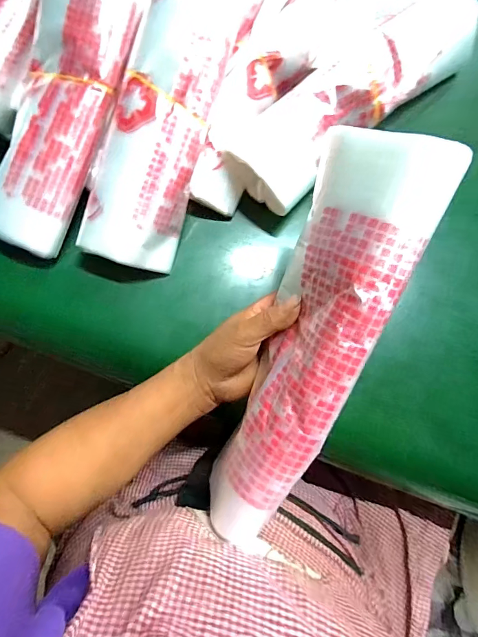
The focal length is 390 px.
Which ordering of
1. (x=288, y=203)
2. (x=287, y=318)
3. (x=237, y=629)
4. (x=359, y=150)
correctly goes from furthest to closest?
1. (x=288, y=203)
2. (x=287, y=318)
3. (x=359, y=150)
4. (x=237, y=629)

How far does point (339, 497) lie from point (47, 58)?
22.65 inches

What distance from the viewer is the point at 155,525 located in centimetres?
28.7

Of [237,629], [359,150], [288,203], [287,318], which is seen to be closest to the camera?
[237,629]

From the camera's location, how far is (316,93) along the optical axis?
1.220 ft

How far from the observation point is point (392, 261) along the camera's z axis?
24.0 cm

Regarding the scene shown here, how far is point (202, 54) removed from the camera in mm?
331

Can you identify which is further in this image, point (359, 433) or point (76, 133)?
point (359, 433)

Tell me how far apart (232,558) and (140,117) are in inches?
14.13

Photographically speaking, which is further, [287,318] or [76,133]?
[76,133]

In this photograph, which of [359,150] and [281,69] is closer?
[359,150]

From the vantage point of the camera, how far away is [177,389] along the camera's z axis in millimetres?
338

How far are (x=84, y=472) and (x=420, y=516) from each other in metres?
0.378

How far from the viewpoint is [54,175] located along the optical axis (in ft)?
1.172

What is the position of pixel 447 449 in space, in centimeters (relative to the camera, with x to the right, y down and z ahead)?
(18.9, 11.7, 38.2)

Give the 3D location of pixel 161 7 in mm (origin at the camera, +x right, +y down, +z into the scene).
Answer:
(-68, -275, 320)

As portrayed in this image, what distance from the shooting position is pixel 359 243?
24.8cm

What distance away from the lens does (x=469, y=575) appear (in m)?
0.961

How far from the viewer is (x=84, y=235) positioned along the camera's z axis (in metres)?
0.372

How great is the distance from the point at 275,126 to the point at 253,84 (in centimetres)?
4.7

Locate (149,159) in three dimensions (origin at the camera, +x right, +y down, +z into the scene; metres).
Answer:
(-0.083, -0.149, 0.348)

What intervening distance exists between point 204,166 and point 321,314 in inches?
8.43

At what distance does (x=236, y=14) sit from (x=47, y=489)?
0.439 meters
